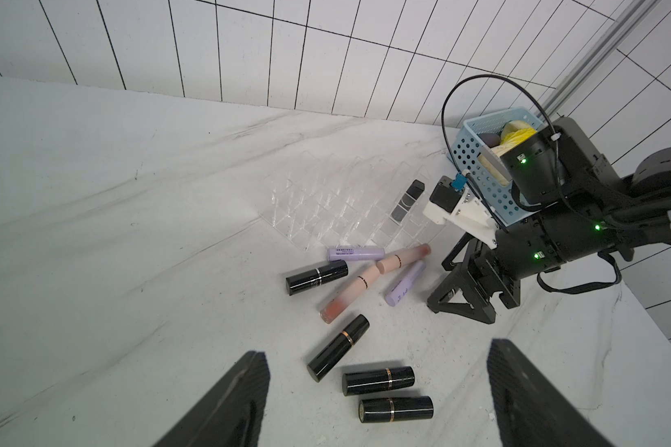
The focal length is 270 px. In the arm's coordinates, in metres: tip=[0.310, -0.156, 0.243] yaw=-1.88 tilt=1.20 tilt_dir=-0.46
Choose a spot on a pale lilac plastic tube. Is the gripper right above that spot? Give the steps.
Pale lilac plastic tube: at (399, 291)
Spot straight below the gripper: (277, 417)
Error right in the image ≈ 0.130 m
Error up in the image ≈ 0.129 m
Image right, in the arm's axes = (cos(yaw), sin(yaw)) = (cos(-1.88), sin(-1.88)) = (-0.304, -0.953)
Image up, in the arm's axes = (-sin(yaw), cos(yaw)) = (0.953, -0.304)
Move = error right × image right + error up × image up = 0.130 × (-0.304, -0.953) + 0.129 × (0.953, -0.304) = (0.083, -0.163) m
New position = tip + move = (0.310, -0.156) + (0.083, -0.163) = (0.393, -0.319) m
Distance to move = √(0.083² + (-0.163)²) = 0.183 m
Lined up (within 0.02 m)? 0.183 ≥ 0.02, so no
